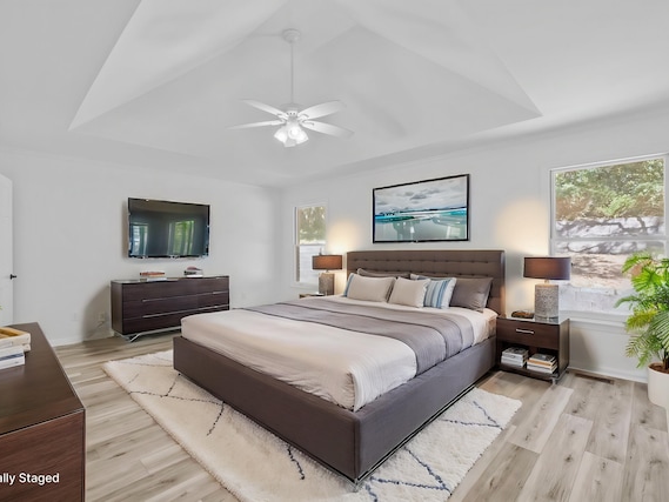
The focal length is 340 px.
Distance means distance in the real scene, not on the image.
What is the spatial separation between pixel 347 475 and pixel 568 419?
1.88 metres

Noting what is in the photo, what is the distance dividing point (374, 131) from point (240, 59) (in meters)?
1.77

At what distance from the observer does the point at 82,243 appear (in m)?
4.70

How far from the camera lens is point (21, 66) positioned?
8.29 feet

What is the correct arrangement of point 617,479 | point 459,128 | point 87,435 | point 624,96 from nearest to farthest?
point 617,479 < point 87,435 < point 624,96 < point 459,128

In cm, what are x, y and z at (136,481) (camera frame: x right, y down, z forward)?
(-110, 129, 190)

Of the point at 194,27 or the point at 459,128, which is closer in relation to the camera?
the point at 194,27

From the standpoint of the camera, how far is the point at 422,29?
2.72 meters

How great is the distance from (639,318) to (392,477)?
8.34ft

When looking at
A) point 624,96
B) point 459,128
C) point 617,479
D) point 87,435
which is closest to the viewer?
point 617,479

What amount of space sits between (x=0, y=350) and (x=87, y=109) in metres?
2.76

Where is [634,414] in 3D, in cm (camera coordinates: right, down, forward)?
(232, 126, 270)

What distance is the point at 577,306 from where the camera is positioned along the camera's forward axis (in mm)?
3717

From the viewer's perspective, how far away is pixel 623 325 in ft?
11.1

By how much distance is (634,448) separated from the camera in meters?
2.25

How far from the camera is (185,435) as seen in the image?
234 cm

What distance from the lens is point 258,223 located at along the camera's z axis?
265 inches

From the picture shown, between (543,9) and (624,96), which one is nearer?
(543,9)

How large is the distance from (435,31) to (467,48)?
29 cm

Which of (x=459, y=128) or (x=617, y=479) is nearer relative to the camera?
(x=617, y=479)

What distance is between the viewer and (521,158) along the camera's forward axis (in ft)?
13.3

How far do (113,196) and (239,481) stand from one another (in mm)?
4572

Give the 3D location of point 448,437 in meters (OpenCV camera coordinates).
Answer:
(0.78, 1.27, 2.35)
